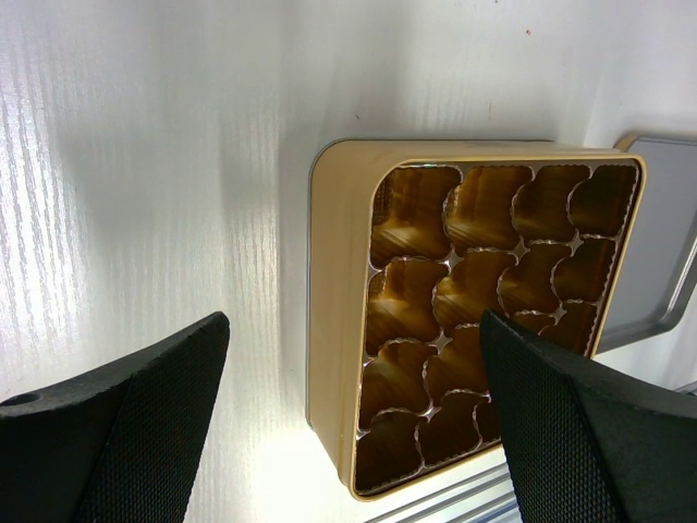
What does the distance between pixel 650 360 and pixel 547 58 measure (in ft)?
1.26

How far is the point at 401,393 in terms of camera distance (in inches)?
9.09

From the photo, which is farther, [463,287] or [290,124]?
[463,287]

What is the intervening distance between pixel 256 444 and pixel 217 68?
0.657ft

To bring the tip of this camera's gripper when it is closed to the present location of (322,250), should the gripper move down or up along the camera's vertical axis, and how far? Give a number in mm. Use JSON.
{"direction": "up", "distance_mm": 25}

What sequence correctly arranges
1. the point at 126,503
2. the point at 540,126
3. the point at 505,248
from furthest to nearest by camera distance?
the point at 540,126
the point at 505,248
the point at 126,503

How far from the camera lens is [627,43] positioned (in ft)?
0.91

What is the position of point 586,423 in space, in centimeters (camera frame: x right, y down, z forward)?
(4.3, 3.0, 7.9)

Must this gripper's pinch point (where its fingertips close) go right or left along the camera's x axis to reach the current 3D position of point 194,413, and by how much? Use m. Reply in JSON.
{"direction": "left", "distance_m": 0.043}

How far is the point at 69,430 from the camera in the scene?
68mm

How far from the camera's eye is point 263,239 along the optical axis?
206 millimetres

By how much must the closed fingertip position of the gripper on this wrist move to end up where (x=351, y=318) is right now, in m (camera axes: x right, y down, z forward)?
(0.000, 0.005, 0.032)

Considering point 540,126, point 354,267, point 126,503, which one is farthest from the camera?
point 540,126

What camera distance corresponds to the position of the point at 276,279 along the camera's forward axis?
0.22m

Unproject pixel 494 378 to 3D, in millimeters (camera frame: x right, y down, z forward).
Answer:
(43, 35, 131)

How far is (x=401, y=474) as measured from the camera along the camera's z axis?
0.23 metres

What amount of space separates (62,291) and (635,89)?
0.36m

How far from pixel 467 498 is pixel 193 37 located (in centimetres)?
40.8

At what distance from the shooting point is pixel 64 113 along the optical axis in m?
0.15

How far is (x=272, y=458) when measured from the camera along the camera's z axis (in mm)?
259

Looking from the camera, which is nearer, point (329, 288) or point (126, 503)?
point (126, 503)

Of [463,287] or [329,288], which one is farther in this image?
[463,287]

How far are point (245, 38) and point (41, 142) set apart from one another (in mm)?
86

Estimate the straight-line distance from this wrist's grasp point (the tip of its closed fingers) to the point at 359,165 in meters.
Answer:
0.06

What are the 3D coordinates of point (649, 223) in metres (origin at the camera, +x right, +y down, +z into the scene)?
(0.257, -0.034, 0.368)

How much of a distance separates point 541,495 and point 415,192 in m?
0.14

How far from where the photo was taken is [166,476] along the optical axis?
102 mm
